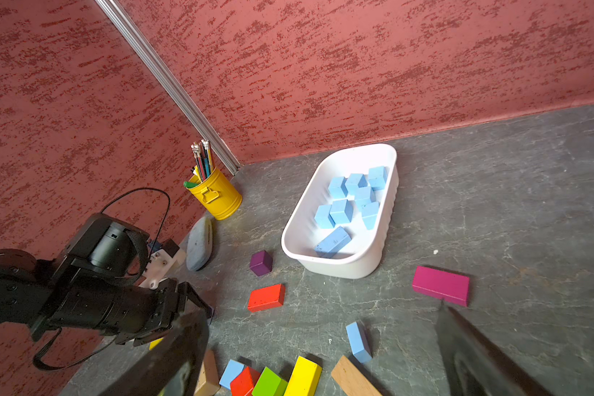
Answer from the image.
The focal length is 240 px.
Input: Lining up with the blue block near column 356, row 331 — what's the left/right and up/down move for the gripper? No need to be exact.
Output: Correction is 42 millimeters right and 181 millimeters down.
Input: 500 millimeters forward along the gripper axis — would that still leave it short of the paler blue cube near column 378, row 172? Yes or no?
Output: no
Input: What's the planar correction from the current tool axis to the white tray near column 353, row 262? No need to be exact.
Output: To center the white tray near column 353, row 262 on the tool axis, the gripper moves 44 millimeters right and 142 millimeters down.
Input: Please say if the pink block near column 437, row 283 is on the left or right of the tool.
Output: Confirmed: right.
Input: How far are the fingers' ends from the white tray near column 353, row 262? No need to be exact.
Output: About 239 millimeters from the white tray near column 353, row 262.
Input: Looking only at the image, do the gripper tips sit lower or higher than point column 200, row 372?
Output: In the image, the gripper tips appear higher than point column 200, row 372.
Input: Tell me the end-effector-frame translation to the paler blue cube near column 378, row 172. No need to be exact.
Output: The fingertips will meet the paler blue cube near column 378, row 172 after a gripper-frame move of 109 millimeters right, 96 millimeters down and 365 millimeters forward.
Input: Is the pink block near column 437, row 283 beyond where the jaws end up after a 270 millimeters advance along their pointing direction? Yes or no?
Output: no
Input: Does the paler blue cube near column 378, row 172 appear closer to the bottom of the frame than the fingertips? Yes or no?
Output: No.
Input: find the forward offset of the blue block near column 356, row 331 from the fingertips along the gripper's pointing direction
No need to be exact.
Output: That'd be 122 millimeters.
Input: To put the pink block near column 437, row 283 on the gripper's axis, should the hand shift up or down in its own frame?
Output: For pointing at the pink block near column 437, row 283, the required vertical shift in the gripper's frame is down.
